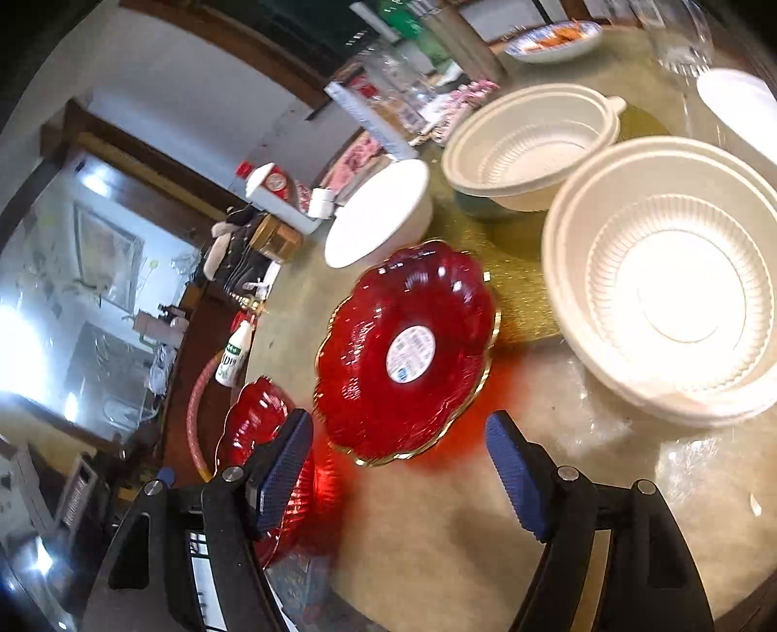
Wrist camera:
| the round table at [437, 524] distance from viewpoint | 0.184 metres |
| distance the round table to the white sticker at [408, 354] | 0.129 metres |
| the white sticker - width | 0.046 metres |
